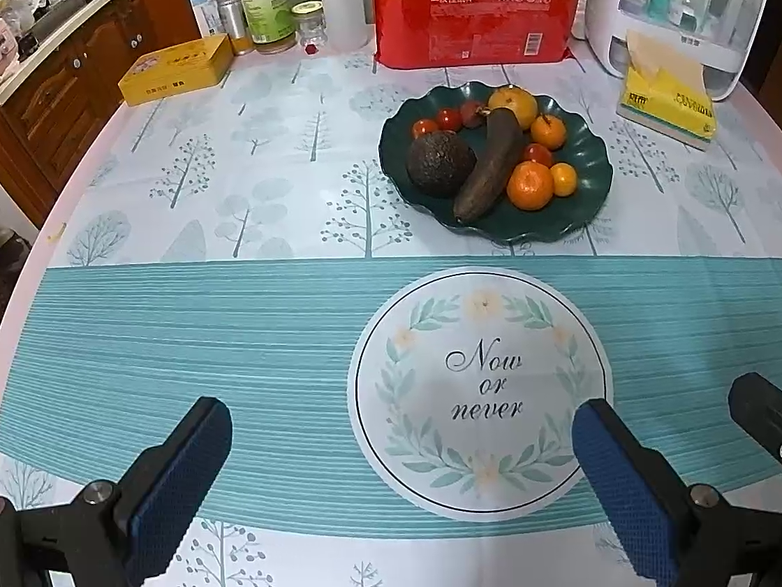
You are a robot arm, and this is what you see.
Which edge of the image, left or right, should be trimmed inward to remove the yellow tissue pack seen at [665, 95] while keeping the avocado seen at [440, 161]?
right
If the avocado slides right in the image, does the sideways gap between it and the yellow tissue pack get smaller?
yes
